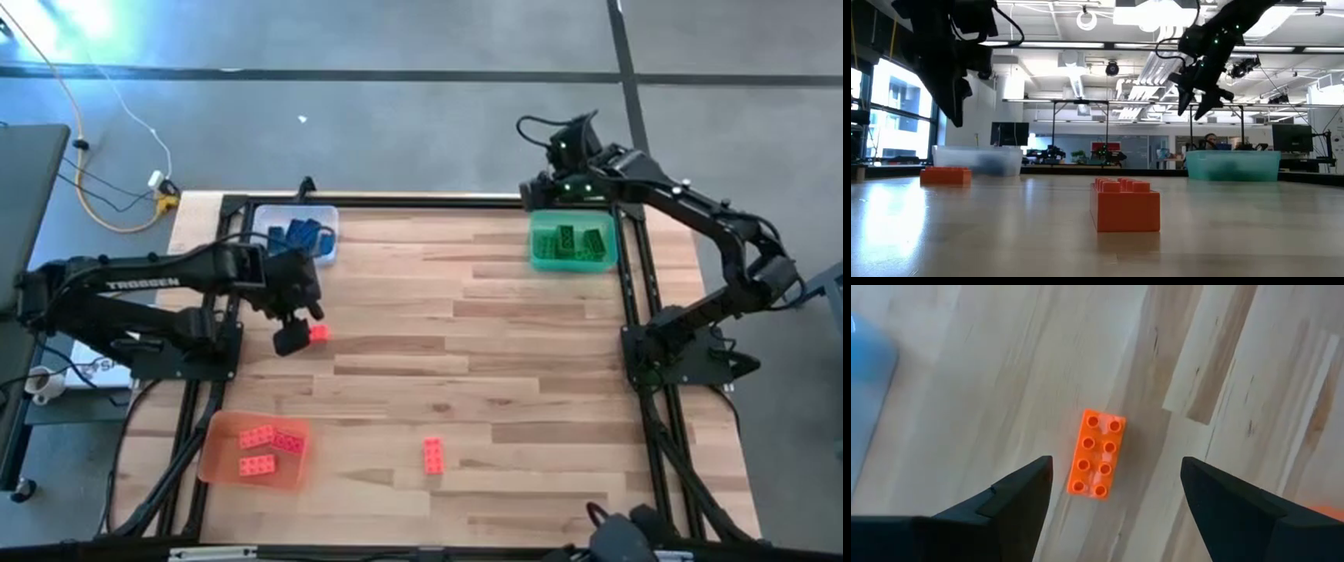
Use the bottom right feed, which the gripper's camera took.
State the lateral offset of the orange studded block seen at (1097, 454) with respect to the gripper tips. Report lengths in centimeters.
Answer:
1.2 cm to the left
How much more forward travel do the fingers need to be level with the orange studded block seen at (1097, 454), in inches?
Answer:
2.7 in
